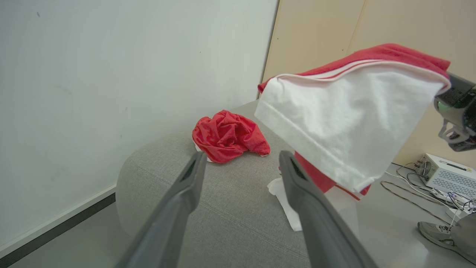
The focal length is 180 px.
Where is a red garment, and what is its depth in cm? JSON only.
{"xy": [227, 135], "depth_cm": 39.1}
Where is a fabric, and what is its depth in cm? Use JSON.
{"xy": [344, 109], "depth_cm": 14.8}
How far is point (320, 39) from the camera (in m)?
1.244
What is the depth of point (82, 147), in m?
0.529
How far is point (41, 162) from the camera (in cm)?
44.8
